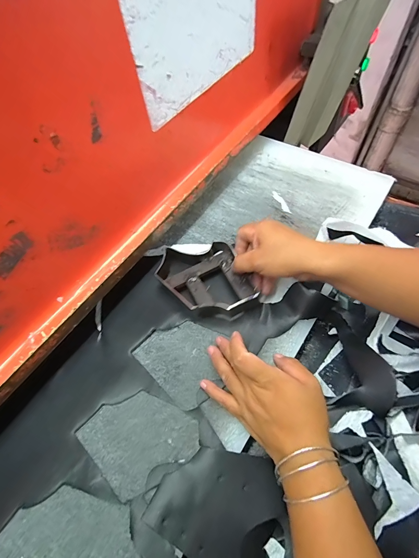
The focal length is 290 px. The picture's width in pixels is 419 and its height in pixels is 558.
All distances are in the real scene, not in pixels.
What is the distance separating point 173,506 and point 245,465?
8.2 cm

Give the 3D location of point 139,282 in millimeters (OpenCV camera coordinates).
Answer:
(-107, 6, 443)

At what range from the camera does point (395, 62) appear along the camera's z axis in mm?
1366

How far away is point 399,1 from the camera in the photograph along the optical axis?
3.852 feet

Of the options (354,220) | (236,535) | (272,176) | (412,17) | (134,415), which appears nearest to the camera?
(236,535)

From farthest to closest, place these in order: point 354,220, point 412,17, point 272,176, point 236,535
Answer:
point 412,17
point 272,176
point 354,220
point 236,535

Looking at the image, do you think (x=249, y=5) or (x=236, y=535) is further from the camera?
(x=249, y=5)

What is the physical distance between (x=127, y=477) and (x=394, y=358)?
0.33 meters

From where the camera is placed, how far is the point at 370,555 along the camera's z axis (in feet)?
0.75

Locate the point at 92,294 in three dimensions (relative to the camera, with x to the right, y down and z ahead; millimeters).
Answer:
(-146, 19, 363)

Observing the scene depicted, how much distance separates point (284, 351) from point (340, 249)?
0.475 feet

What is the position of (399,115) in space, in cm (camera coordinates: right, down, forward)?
(96.2, -82.5, 146.9)

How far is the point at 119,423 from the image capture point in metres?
0.34

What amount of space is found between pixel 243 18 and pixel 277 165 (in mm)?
232

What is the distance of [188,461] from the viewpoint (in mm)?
314

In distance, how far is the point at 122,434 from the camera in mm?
335

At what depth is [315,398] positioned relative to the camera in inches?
11.69

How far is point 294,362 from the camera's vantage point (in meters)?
0.33

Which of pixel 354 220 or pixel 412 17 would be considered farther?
pixel 412 17

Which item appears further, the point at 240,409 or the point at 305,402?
the point at 240,409

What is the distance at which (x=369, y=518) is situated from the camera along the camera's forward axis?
28.8 cm

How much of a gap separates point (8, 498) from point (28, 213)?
12.04 inches

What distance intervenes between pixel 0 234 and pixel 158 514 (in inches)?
12.18
